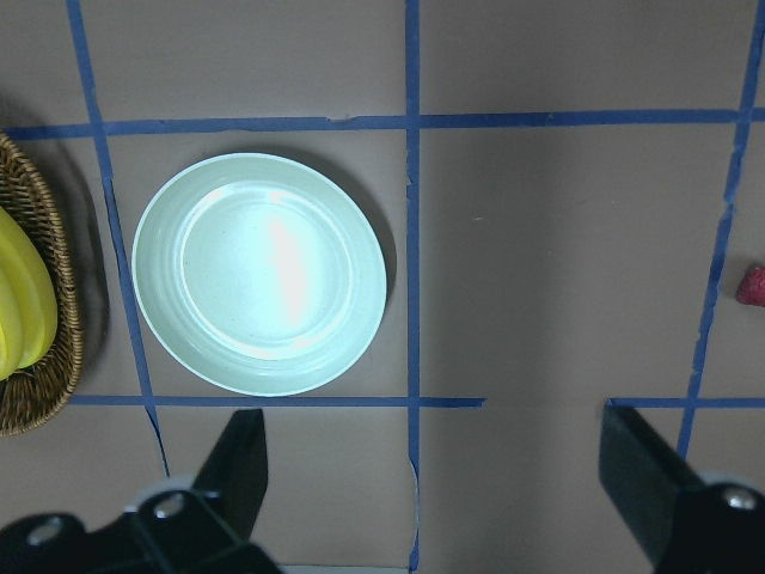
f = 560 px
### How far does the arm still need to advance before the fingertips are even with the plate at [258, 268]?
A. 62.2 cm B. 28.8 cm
B.

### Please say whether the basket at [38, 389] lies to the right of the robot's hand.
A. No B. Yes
A.

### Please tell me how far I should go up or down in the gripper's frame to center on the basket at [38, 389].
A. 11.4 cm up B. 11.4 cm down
B.

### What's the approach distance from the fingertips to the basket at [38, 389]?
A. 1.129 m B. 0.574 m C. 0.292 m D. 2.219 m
C.

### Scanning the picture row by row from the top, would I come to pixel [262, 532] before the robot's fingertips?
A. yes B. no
B.

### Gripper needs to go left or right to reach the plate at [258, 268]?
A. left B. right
A.

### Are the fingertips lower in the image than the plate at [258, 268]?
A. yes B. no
A.

